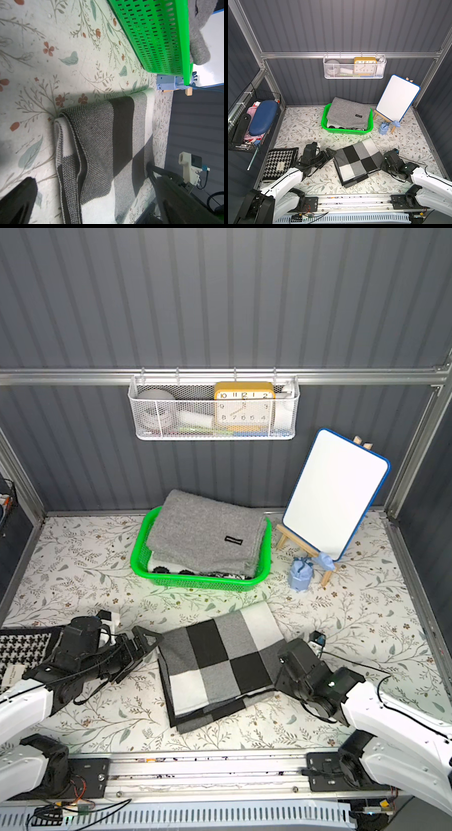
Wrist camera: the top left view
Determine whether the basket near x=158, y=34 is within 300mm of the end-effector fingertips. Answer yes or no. Yes.
